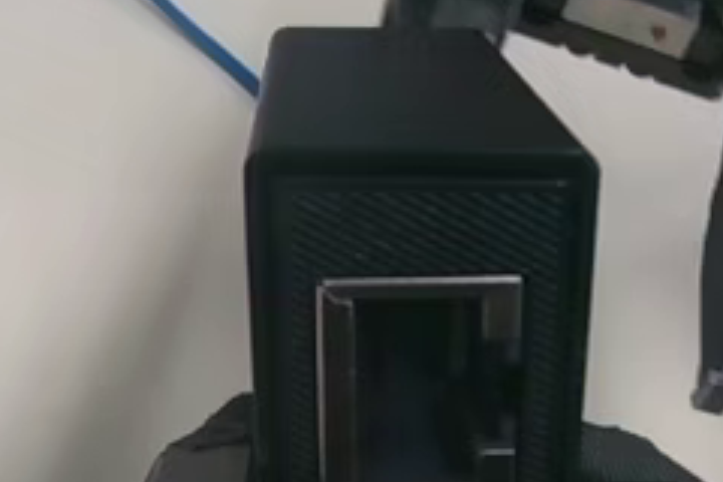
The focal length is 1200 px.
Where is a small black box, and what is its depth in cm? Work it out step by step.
Location: (423, 194)
Endpoints: (260, 478), (576, 478)
Size in pixels = 576 − 260 = 316 px
True size ≈ 1.9 cm
Distance from the camera = focal length × true size / size in pixels = 1200 × 1.9 / 316 = 7.2 cm
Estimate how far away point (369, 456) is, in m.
0.07
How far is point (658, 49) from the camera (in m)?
0.16
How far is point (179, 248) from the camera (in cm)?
33.3
